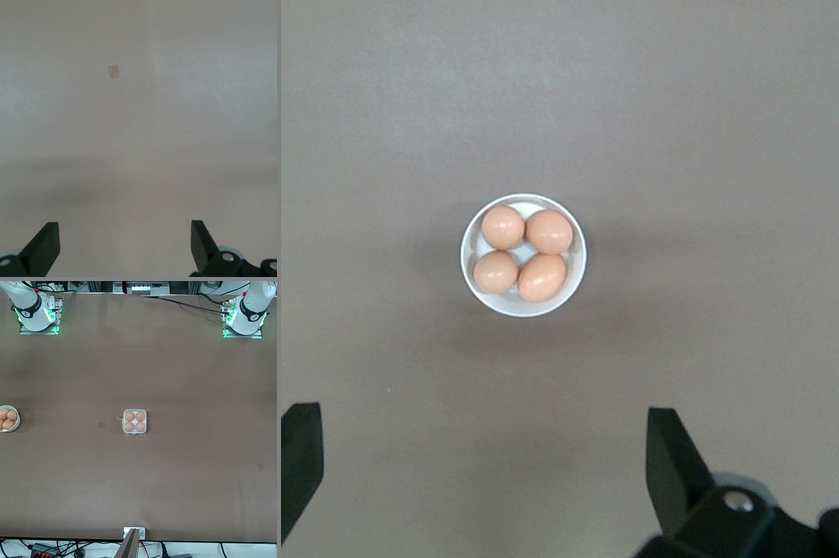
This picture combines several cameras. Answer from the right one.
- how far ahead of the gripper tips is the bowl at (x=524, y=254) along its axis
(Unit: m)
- 0.381 m.
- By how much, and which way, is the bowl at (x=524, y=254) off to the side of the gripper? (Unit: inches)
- 0.5 in to the right.
